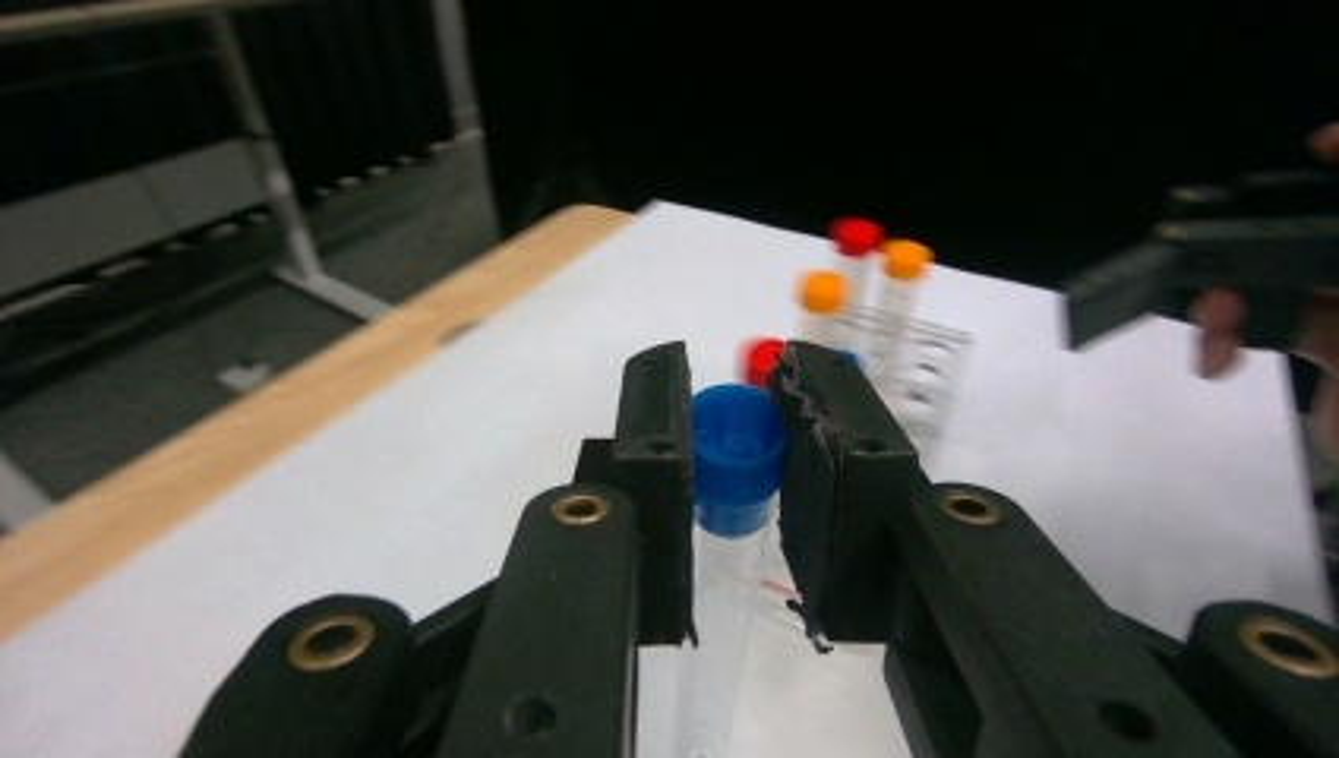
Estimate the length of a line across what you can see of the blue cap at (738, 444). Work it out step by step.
Physical size ≈ 2.2 cm
Endpoints: (738, 383), (738, 535)
Size in the image = 535 - 383 = 152 px
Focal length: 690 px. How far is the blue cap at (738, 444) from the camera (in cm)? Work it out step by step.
Distance = focal length × physical size / size in the image = 690 × 2.2 / 152 = 10.0 cm
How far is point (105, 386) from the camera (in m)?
1.453
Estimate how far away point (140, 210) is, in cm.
142.3
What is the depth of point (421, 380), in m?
0.447
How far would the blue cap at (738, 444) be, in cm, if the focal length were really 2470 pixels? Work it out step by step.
Distance = focal length × physical size / size in the image = 2470 × 2.2 / 152 = 35.8 cm
